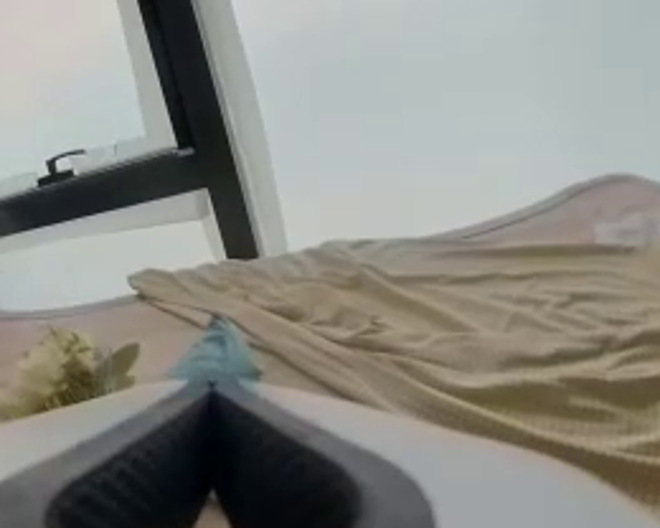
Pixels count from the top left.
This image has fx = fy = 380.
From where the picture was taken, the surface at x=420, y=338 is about 0.373 m away.
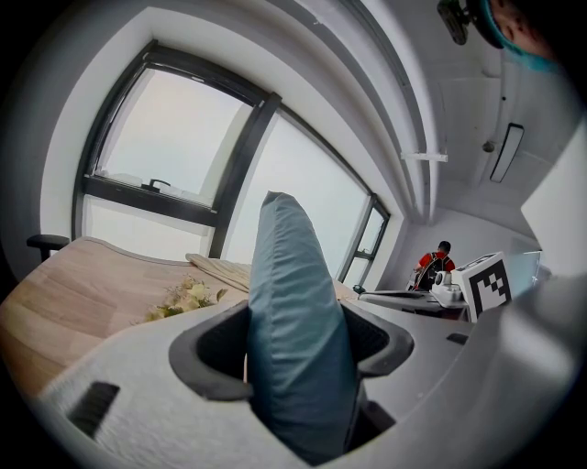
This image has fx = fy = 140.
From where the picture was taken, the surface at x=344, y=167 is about 1.300 m away.
